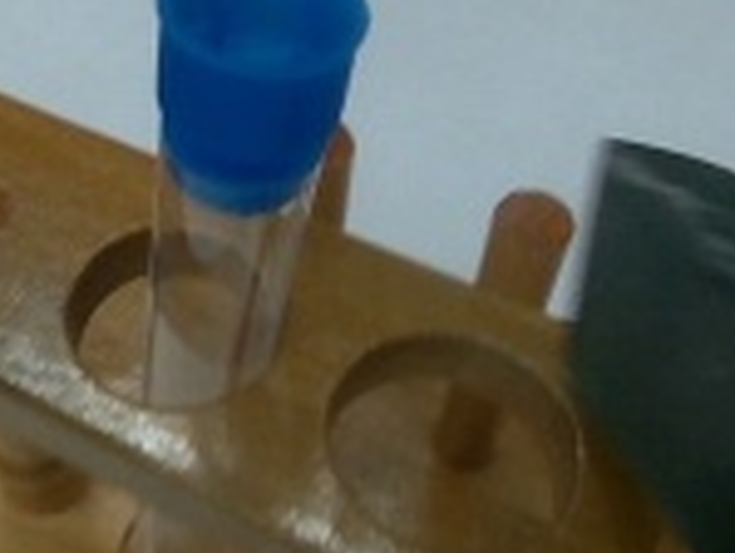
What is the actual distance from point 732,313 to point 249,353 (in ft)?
0.145

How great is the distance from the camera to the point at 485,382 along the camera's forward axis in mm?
115

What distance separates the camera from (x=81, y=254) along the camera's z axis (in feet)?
0.372

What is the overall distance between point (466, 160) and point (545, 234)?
10.4cm

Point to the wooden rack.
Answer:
(367, 456)

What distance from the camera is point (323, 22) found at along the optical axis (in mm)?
83

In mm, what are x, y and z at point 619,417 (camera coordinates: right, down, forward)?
(19, 11, 93)

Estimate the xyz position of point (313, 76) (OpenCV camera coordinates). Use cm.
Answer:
(-0.4, -1.5, 7.9)

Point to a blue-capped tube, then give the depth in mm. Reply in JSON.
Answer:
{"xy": [244, 185], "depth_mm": 86}

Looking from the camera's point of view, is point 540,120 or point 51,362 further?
point 540,120

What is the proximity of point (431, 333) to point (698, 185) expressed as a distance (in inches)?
1.31

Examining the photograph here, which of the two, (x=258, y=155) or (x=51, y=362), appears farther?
(x=51, y=362)

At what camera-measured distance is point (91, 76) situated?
0.247 meters

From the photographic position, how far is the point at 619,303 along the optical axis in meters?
0.089

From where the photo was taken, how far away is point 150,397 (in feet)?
0.351

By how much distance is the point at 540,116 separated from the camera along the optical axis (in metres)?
0.249

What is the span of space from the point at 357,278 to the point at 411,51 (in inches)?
6.04

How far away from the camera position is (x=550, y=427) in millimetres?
99

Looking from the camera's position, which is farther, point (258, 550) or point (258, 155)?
point (258, 550)
